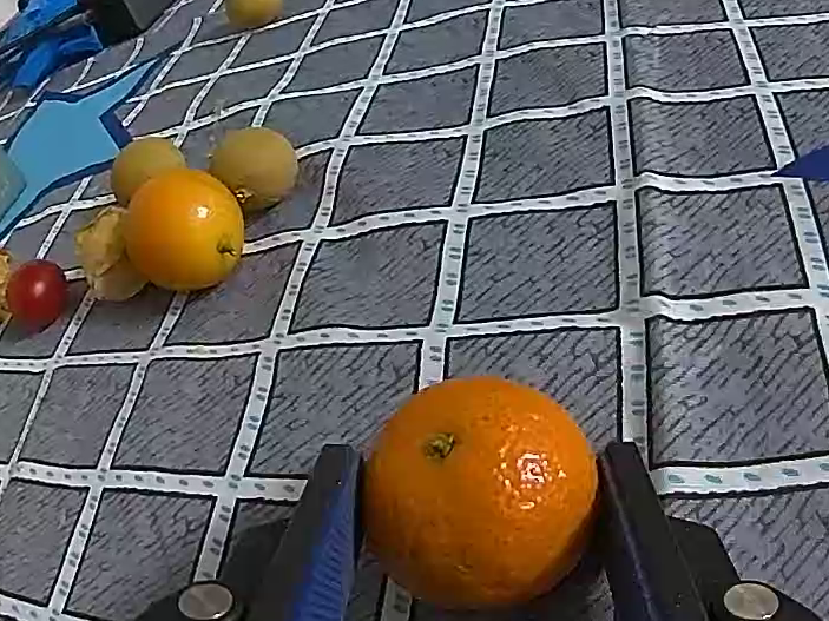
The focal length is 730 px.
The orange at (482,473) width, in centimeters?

3.6 centimeters wide.

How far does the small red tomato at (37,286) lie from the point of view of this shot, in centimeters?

I'd say 20.5 centimeters.

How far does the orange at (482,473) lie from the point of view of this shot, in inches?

The camera is 4.0 inches from the orange at (482,473).

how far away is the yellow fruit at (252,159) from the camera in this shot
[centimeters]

Depth: 20.4 centimeters.

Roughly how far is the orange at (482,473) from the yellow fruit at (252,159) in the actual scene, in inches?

About 5.4 inches, straight-line.

